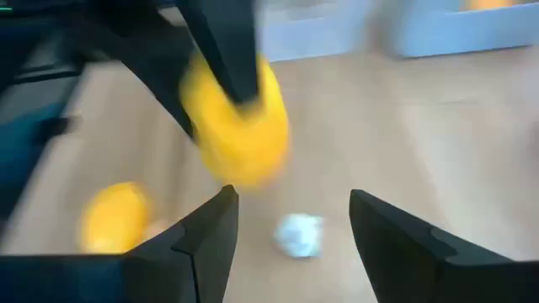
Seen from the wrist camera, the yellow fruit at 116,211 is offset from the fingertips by 0.140 m to the left.
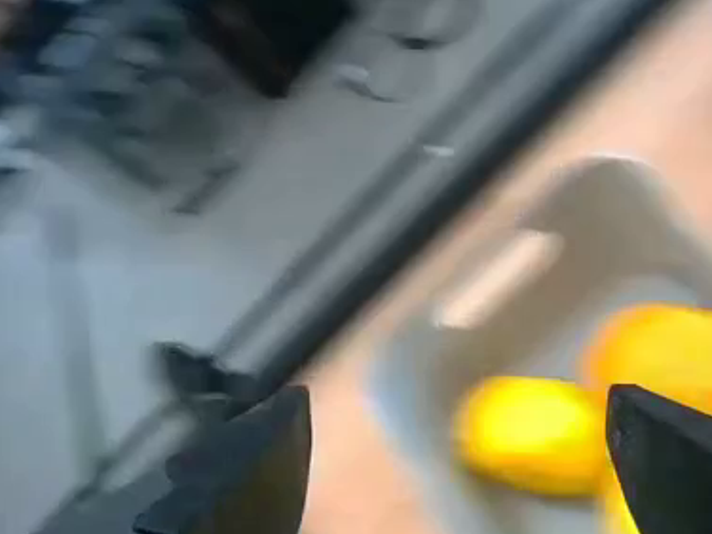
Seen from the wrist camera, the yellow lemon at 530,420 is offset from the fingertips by 0.043 m to the right.
